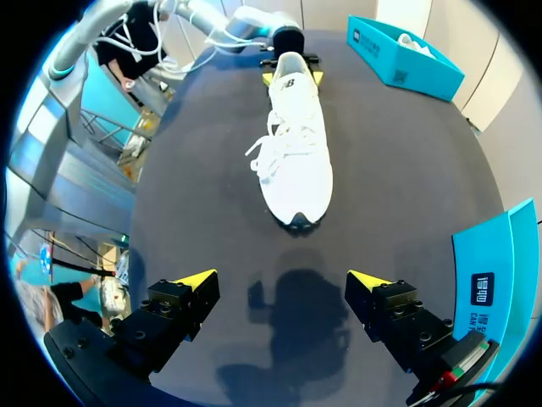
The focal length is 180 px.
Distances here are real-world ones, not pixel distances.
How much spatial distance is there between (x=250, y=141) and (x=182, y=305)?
0.299 m

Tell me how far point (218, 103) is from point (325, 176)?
34.1 centimetres

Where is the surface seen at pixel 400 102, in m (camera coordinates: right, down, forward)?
(0.298, -0.269, 0.317)

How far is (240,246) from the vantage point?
0.825 ft

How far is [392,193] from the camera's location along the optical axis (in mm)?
251

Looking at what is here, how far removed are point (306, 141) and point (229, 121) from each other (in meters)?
0.215

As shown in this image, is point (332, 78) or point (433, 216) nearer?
point (433, 216)

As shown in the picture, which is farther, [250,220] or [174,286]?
[250,220]

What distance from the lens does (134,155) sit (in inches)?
54.78

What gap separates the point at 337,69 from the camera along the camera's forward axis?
0.373 m

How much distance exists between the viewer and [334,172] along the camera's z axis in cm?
27.3

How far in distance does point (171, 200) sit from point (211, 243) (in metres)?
0.126

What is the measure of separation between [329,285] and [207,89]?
55.8cm

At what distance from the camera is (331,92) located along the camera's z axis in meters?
0.336

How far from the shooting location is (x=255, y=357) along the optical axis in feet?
0.642

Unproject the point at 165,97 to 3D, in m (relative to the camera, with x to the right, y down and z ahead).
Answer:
(-0.973, -0.924, 1.021)

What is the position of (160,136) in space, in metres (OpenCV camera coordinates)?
(-0.319, -0.187, 0.357)

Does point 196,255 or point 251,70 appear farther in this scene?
point 251,70

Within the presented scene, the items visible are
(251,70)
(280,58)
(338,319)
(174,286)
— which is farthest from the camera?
(251,70)

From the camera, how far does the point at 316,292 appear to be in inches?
8.71

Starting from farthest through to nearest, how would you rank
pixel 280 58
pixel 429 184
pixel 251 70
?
pixel 251 70 > pixel 429 184 > pixel 280 58

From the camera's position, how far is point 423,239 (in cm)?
22.2

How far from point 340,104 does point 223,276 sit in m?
0.393
